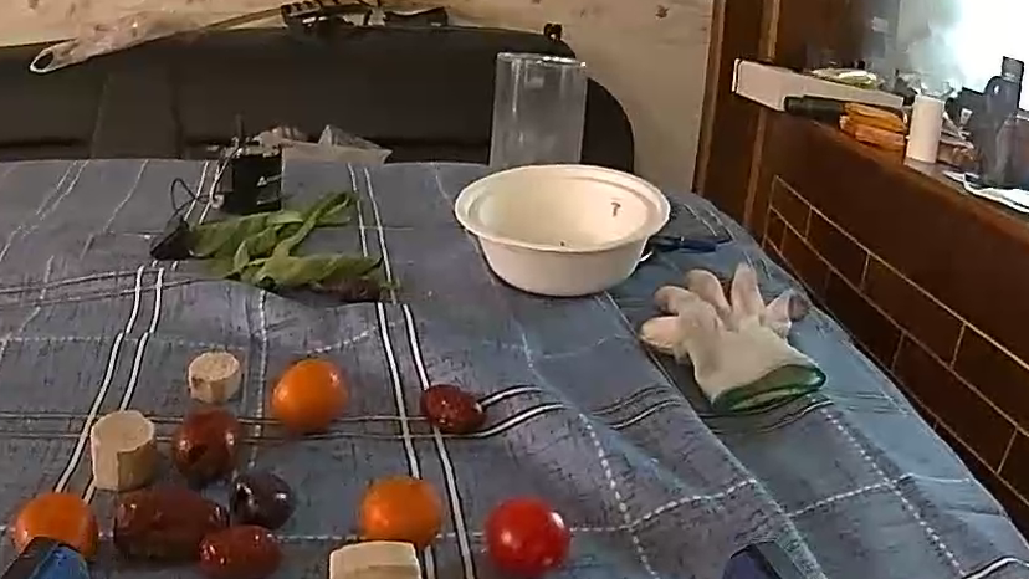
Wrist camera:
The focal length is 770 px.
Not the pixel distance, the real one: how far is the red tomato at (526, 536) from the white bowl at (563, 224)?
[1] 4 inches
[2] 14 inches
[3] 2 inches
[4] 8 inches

2

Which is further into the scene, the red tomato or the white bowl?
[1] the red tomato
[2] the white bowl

2

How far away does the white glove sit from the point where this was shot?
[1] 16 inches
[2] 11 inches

1

